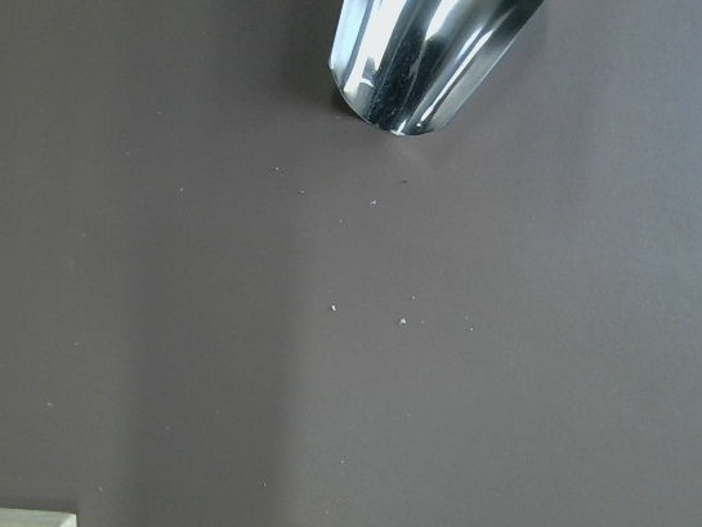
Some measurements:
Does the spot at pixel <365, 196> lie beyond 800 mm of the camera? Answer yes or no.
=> no
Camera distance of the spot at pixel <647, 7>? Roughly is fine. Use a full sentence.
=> The camera sees the spot at pixel <647, 7> at a depth of 313 mm.
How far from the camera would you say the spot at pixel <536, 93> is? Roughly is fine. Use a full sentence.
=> In camera coordinates, the spot at pixel <536, 93> has a depth of 319 mm.
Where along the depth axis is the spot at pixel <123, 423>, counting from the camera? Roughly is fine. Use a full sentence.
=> From where the picture was taken, the spot at pixel <123, 423> is about 342 mm away.
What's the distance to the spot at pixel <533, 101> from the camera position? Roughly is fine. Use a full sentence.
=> The spot at pixel <533, 101> lies at roughly 319 mm from the camera.
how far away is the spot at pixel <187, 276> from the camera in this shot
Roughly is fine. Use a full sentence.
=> Judging by eye, the spot at pixel <187, 276> is 335 mm from the camera.
